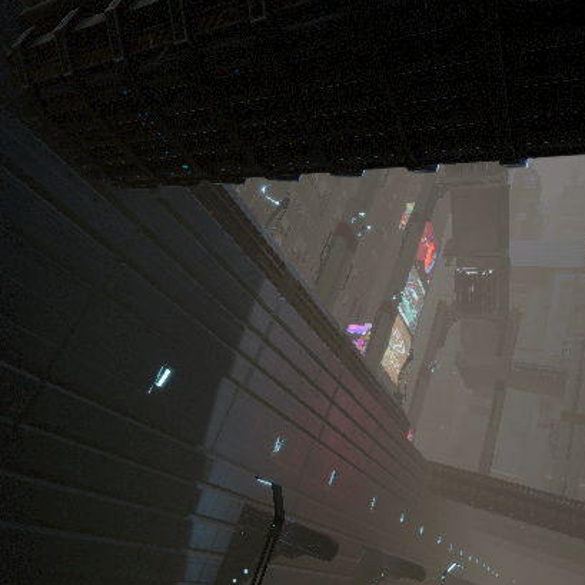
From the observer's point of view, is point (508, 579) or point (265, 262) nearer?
point (265, 262)

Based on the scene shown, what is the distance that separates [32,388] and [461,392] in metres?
73.4

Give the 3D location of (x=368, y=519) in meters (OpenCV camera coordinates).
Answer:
(4.41, 13.16, 25.24)

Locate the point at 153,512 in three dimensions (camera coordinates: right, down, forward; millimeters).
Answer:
(-3784, 6095, 12571)

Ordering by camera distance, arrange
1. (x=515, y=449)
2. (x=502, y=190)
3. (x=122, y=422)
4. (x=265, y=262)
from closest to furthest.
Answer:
(x=122, y=422) < (x=265, y=262) < (x=502, y=190) < (x=515, y=449)

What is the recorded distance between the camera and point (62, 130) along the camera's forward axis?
940cm

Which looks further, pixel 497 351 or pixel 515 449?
pixel 515 449

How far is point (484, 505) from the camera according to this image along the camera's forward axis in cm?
3179

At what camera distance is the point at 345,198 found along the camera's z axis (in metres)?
42.6

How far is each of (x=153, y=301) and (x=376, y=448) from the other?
17.4 metres

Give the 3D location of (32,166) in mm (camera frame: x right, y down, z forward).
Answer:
(-5090, -2443, 9757)

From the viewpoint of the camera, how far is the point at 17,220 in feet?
31.4

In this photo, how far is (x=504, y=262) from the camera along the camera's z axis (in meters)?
42.7

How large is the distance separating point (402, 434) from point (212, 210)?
20.1 metres

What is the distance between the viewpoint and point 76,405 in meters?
10.7

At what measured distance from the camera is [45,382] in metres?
10.3

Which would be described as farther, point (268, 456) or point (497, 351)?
point (497, 351)

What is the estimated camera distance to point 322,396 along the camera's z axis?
774 inches

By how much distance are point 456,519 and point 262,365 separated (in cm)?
3776

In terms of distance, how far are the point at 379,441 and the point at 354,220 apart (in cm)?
1387

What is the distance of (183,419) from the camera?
1356 cm

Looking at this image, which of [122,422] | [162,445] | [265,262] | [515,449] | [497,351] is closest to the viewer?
[122,422]

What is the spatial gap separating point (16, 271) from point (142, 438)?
512cm
